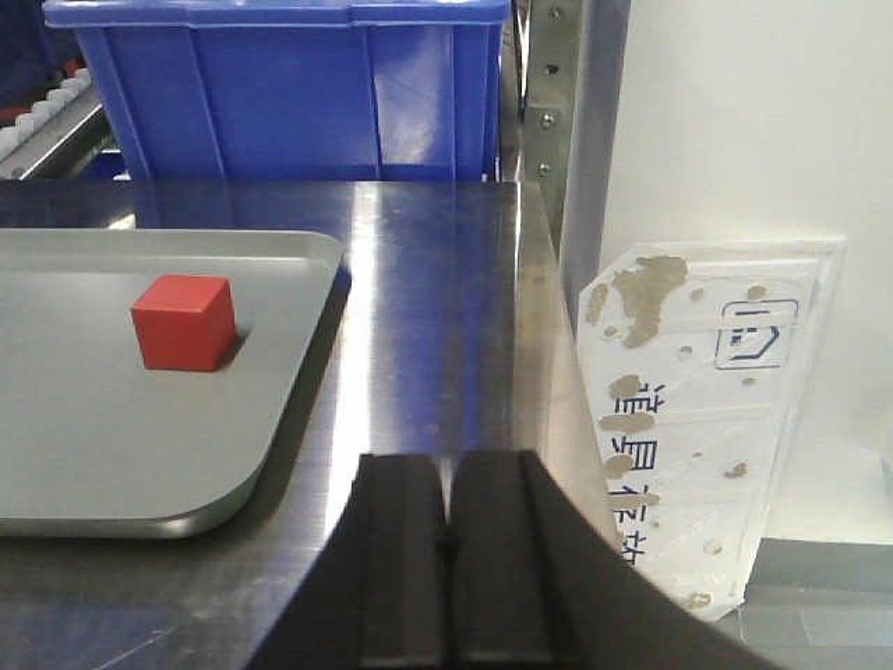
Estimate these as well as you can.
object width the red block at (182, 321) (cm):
4.6
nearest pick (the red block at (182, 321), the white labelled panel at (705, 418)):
red block
